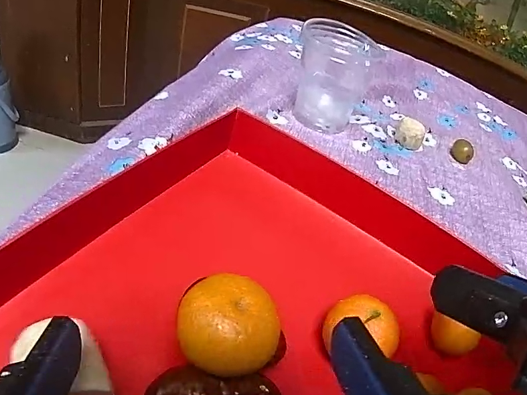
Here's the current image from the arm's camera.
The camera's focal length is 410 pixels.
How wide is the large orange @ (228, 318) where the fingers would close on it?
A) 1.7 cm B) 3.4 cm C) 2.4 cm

B)

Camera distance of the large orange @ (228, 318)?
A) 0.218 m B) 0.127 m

B)

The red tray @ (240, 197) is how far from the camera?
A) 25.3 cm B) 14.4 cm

A)

